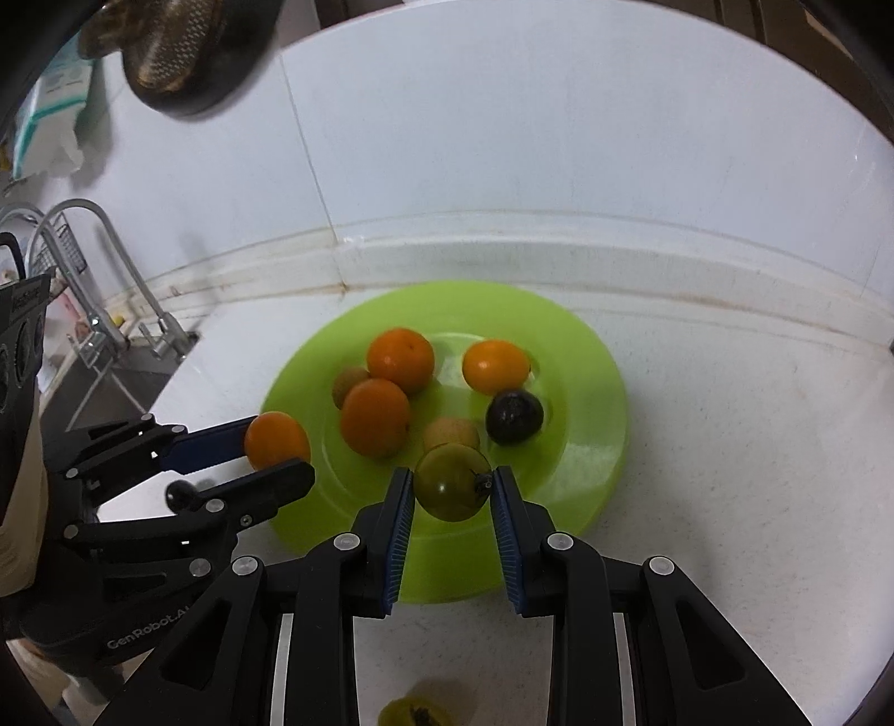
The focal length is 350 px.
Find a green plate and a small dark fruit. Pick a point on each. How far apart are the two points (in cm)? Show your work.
Green plate: at (566, 469), depth ≈ 15.4 cm
Small dark fruit: at (513, 419), depth ≈ 16.3 cm
Offset across the image ≈ 3.4 cm
Depth offset = 16.3 - 15.4 = 0.9 cm
Straight-line distance = √(offset across the image² + depth offset²) = √(3.4² + 0.9²) = 3.5 cm
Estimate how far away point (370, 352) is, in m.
0.197
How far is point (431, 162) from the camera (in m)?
0.224
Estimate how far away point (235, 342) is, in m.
0.299
